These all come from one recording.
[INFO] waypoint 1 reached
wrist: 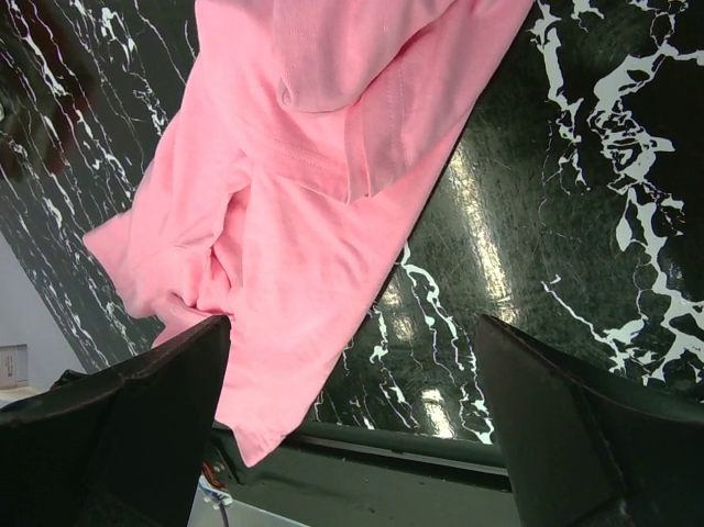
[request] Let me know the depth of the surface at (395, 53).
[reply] 0.191 meters.
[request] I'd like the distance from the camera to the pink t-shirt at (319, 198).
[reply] Its depth is about 0.278 meters.
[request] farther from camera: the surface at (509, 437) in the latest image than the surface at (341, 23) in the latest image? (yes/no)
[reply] No
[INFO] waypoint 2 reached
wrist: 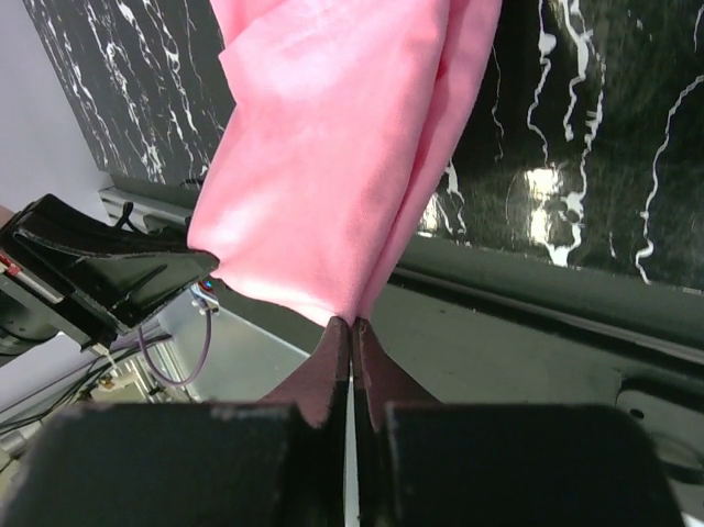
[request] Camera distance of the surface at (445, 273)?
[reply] Roughly 0.280 meters.
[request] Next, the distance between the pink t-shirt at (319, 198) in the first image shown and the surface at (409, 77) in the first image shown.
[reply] I get 0.103 meters.
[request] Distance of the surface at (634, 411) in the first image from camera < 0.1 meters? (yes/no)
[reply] Yes
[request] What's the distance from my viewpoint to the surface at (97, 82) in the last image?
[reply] That's 0.531 meters.
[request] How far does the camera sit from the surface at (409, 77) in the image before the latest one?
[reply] 0.198 meters or so.
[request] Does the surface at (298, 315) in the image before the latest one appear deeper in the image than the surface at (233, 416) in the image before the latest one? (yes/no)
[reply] No
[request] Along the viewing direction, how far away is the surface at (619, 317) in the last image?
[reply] Maybe 0.216 meters.
